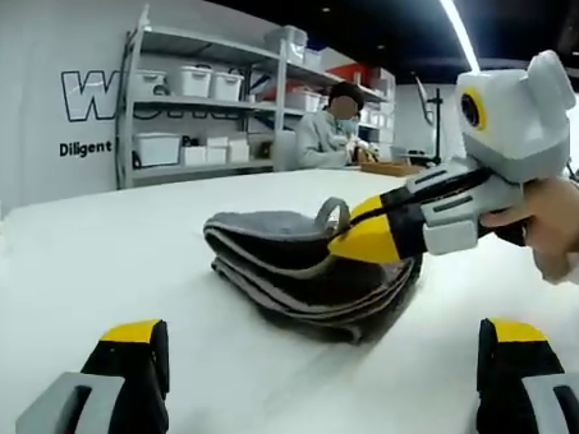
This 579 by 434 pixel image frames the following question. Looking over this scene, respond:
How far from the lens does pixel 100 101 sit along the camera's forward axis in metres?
1.869

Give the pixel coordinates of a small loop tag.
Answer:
(331,209)

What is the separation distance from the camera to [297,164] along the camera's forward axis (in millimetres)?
1722

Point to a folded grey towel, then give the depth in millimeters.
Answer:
(290, 269), 203 millimeters

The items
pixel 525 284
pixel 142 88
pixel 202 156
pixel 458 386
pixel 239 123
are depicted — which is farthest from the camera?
pixel 239 123

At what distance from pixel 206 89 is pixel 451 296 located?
7.468ft

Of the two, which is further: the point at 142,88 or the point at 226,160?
the point at 226,160

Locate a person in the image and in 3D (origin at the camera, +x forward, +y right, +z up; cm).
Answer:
(332,135), at (167.1, 27.5, 52.3)

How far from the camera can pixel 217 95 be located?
6.968ft

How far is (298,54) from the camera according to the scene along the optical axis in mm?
2738

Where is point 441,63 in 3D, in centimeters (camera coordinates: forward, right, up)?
(418.2, 301.8, 313.4)

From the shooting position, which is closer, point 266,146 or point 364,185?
point 364,185

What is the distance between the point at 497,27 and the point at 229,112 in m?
4.042

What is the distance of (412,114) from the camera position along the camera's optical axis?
17.987 ft

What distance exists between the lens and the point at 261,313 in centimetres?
23.2

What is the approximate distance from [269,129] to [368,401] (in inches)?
137.64

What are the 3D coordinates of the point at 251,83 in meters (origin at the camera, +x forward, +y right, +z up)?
(3.032, -0.508, 1.635)

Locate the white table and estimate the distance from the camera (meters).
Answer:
(96,269), 0.280 meters

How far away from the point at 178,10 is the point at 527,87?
323.9cm

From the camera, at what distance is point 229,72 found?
2797 mm

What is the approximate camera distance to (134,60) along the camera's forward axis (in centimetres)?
148.9
